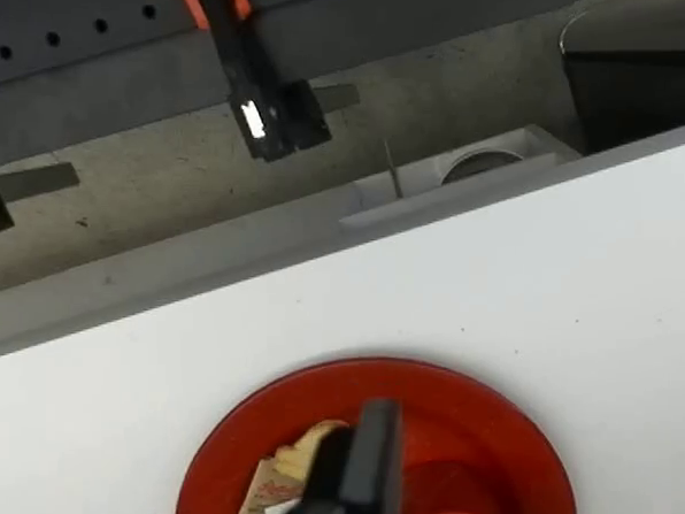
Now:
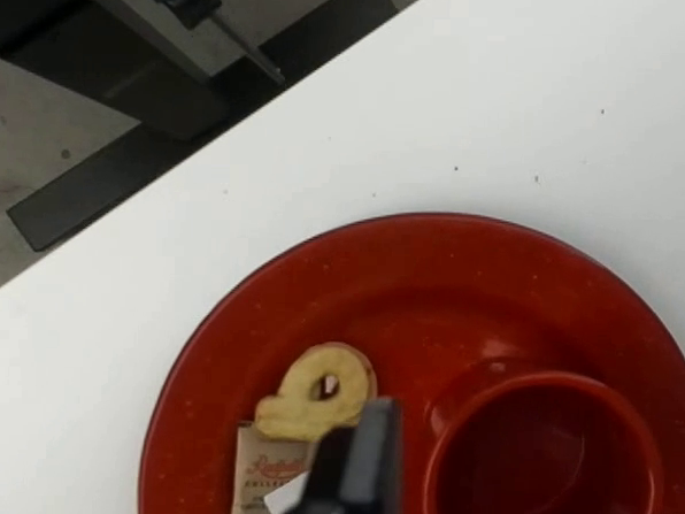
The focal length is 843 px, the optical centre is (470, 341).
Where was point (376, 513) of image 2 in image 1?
on the gripper
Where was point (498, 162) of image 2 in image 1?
[493, 333]
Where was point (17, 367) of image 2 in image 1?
[116, 376]
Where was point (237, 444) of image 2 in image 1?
[255, 471]
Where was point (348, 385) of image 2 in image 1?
hidden
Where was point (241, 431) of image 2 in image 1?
[261, 462]
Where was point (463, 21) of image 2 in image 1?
[499, 233]
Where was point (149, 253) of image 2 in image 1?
[230, 327]
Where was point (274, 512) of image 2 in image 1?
out of view
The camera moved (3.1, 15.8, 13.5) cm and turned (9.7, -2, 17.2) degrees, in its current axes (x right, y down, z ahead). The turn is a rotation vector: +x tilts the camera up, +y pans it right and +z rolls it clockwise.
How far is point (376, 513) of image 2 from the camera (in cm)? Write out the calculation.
Same point in image 1: it moves with the camera, so can't triangulate
Depth ≈ 11.9 cm
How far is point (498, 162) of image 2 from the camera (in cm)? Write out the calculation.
Same point in image 1: (493, 333)
Lens distortion: small
Without the rotation = (493, 333) rotated by (-9.7, 2, -17.2) degrees = (541, 464)
Parallax in y = 464 - 162 = 302 px
Pixels from centre = 464 - 341 = 123 px
Depth = (focal length × move down - pixels from centre × move ahead) / parallax = (843 × 15.8 - 123 × 13.5) / 302 = (13319.4 - 1660.5) / 302 = 11658.9 / 302 = 38.6 cm
